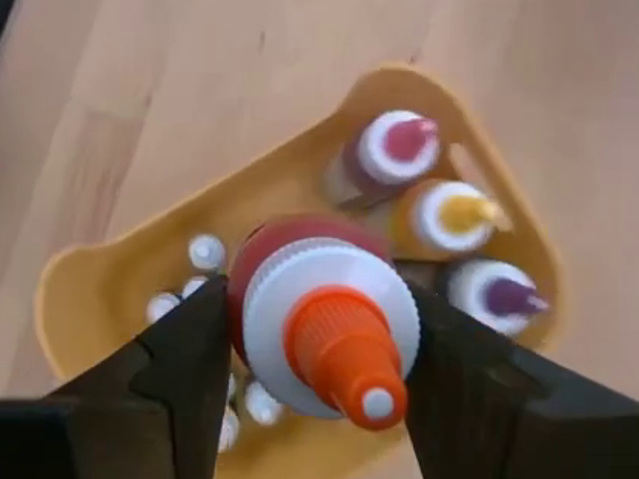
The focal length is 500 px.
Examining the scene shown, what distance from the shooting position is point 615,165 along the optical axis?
0.314 m

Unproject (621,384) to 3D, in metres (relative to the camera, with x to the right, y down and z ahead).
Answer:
(0.172, 0.083, 0.308)

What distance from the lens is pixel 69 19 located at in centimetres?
26.8

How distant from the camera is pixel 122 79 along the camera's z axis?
271 mm

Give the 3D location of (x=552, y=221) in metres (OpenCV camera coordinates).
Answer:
(0.134, -0.011, 0.305)

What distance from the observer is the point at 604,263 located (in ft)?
1.014

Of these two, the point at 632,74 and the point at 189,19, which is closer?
the point at 189,19

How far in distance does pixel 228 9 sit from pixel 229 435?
23.1 cm

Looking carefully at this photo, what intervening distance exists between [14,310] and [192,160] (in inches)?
5.01

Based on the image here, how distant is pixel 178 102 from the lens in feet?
0.900

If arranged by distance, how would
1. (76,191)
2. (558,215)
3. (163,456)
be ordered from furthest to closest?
1. (558,215)
2. (76,191)
3. (163,456)

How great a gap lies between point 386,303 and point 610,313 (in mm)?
279

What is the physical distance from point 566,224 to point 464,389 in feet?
0.860

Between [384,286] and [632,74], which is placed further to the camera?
[632,74]

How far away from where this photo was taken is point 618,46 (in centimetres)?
31.7

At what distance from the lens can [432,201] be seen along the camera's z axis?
0.189 meters

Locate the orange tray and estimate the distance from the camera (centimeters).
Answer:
(89,306), 23.3 centimeters

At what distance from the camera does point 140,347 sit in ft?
0.228

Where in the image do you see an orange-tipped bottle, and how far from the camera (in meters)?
[323,332], 0.069 meters
